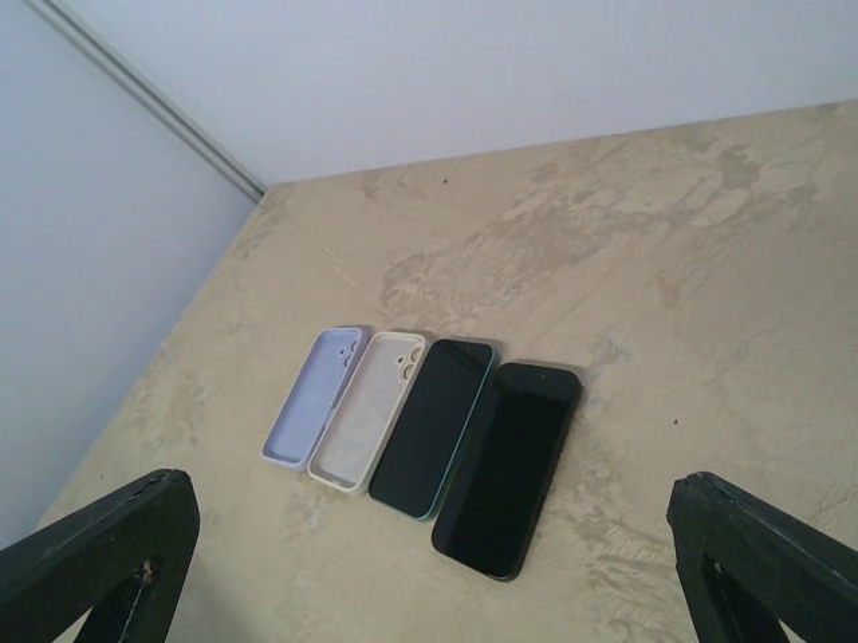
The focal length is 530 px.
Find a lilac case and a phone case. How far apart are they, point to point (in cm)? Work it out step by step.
Lilac case: pixel (338, 348), depth ≈ 55.3 cm
Phone case: pixel (343, 461), depth ≈ 45.8 cm
Difference across the image ≈ 9.5 cm
Depth difference = 55.3 − 45.8 = 9.5 cm
Total distance = √(difference across the image² + depth difference²) = √(9.5² + 9.5²) = 13.4 cm
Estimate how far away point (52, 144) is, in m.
0.75
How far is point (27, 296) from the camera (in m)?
0.75
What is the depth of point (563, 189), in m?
0.49
